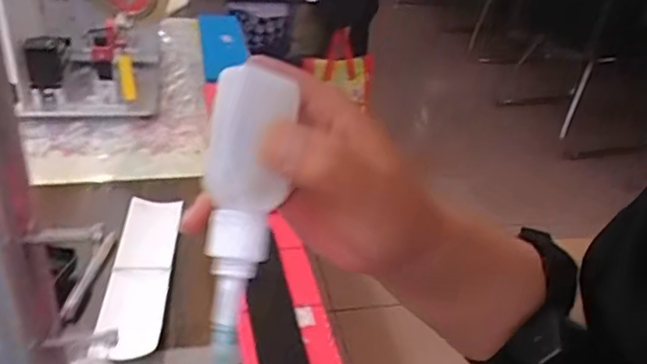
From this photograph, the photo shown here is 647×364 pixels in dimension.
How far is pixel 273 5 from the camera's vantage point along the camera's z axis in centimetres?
164.3

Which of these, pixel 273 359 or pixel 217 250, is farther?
pixel 273 359

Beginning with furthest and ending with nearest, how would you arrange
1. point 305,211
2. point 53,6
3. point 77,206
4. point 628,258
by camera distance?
1. point 53,6
2. point 77,206
3. point 628,258
4. point 305,211

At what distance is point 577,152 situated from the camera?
7.809 feet

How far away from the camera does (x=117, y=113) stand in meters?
0.854

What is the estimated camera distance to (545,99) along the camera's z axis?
2599 millimetres

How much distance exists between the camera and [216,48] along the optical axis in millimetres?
1085

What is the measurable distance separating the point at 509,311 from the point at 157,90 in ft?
2.333

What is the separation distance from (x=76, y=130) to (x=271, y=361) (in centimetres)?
50.4

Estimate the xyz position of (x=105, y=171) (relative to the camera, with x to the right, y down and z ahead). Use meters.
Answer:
(-0.274, -0.013, 0.765)

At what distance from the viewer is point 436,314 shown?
1.163ft

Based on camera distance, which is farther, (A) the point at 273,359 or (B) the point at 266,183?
(A) the point at 273,359

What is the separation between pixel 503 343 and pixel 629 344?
76mm

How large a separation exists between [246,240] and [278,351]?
0.286 metres

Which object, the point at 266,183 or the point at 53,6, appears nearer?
the point at 266,183

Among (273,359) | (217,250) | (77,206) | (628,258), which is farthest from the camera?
(77,206)

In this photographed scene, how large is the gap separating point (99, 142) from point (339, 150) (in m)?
0.656

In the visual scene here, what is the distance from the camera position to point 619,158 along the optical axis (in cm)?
241.5

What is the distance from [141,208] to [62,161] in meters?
0.184

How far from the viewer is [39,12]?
0.964 meters

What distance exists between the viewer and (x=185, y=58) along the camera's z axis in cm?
106.3

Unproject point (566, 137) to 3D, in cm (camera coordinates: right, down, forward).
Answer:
(92.9, -17.1, 236.0)

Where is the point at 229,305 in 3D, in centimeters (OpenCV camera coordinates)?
(-3.6, 4.8, 23.6)
